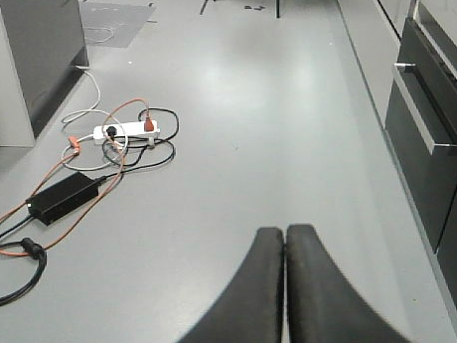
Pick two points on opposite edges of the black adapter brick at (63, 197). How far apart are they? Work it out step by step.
Actual size ≈ 9.8 cm
Edge pixels: (55, 183), (72, 210)
Apparent size = sqrt((72 - 55)^2 + (210 - 183)^2) = 32 px
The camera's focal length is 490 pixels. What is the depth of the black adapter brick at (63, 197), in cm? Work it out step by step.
Distance from the camera = focal length * actual size / apparent size = 490 * 9.8 / 32 = 150.1 cm
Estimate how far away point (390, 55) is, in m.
1.680
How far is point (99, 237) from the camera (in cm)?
134.1
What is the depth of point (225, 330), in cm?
7.4
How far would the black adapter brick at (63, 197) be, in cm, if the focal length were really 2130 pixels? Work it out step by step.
Distance from the camera = focal length * actual size / apparent size = 2130 * 9.8 / 32 = 652.3 cm
